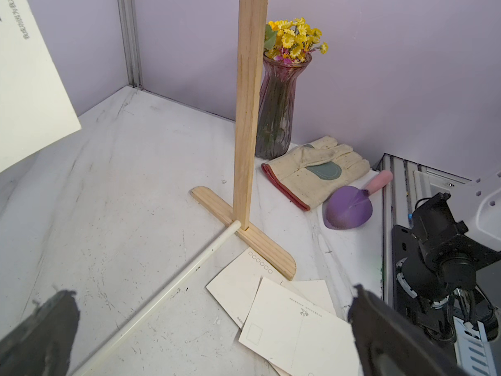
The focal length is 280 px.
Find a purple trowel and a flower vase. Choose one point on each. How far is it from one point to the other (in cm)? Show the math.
Purple trowel: pixel (349, 209), depth ~ 51.4 cm
Flower vase: pixel (278, 88), depth ~ 54.8 cm
Gap in the image plane ~ 24.9 cm
Depth gap = 54.8 - 51.4 = 3.4 cm
Straight-line distance = sqrt(gap in the image plane**2 + depth gap**2) = sqrt(24.9**2 + 3.4**2) = 25.1 cm
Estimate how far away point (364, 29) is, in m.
0.558
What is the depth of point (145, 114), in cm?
72.0
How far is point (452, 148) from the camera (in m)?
0.609
